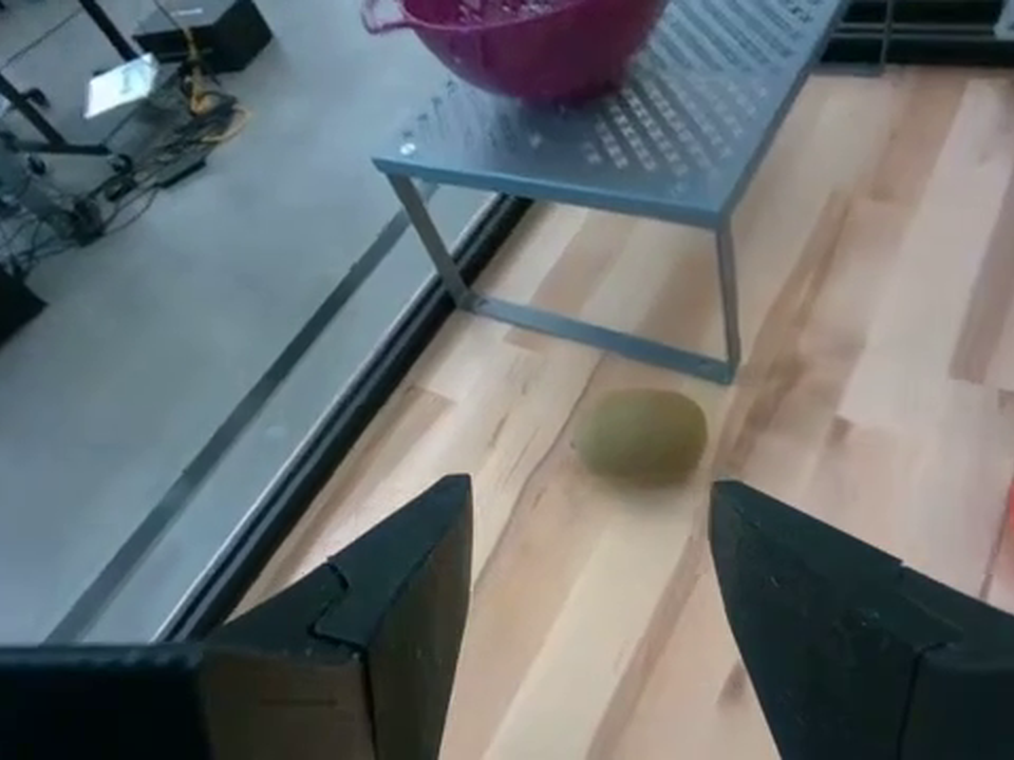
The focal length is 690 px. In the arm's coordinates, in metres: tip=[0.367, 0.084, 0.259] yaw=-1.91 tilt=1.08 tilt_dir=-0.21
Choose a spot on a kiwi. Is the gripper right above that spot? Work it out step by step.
Kiwi: at (643, 435)
Where the gripper would land: below the picture
Gap right in the picture ≈ 0.001 m
Gap up in the picture ≈ 0.155 m
Picture right, in the arm's axes = (cos(yaw), sin(yaw)) = (cos(-1.91), sin(-1.91)) = (-0.333, -0.943)
Picture up, in the arm's axes = (-sin(yaw), cos(yaw)) = (0.943, -0.333)
Move = gap right × picture right + gap up × picture up = 0.001 × (-0.333, -0.943) + 0.155 × (0.943, -0.333) = (0.146, -0.053) m
New position = tip + move = (0.367, 0.084) + (0.146, -0.053) = (0.513, 0.031) m
Length of the move = √(0.146² + (-0.053)²) = 0.155 m
Lined up (within 0.02 m)? 0.155 ≥ 0.02, so no
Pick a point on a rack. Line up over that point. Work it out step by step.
Rack: at (693, 127)
Where the gripper would land: below the picture
Gap right in the picture ≈ 0.051 m
Gap up in the picture ≈ 0.260 m
Picture right, in the arm's axes = (cos(yaw), sin(yaw)) = (cos(-1.91), sin(-1.91)) = (-0.333, -0.943)
Picture up, in the arm's axes = (-sin(yaw), cos(yaw)) = (0.943, -0.333)
Move = gap right × picture right + gap up × picture up = 0.051 × (-0.333, -0.943) + 0.260 × (0.943, -0.333) = (0.228, -0.135) m
New position = tip + move = (0.367, 0.084) + (0.228, -0.135) = (0.595, -0.051) m
Length of the move = √(0.228² + (-0.135)²) = 0.265 m
Lined up to begin with (within 0.02 m)? 0.265 ≥ 0.02, so no
